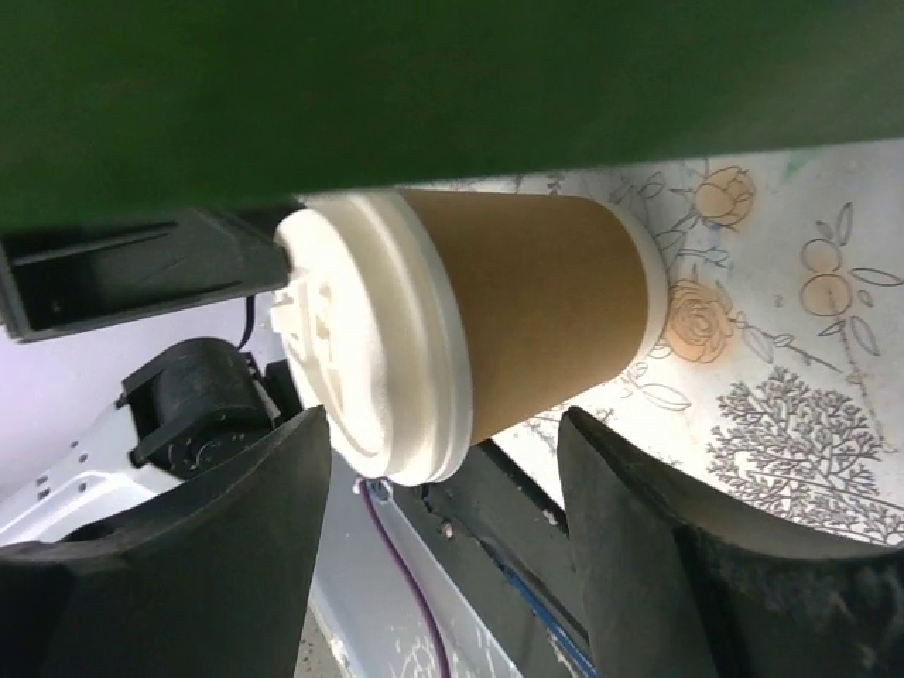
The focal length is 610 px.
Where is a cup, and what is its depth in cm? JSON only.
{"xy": [472, 302], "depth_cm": 14.9}
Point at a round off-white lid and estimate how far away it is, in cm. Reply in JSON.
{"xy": [363, 311], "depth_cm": 14.9}
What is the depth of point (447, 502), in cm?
37.6
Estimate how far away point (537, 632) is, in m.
0.317
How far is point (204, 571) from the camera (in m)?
0.073
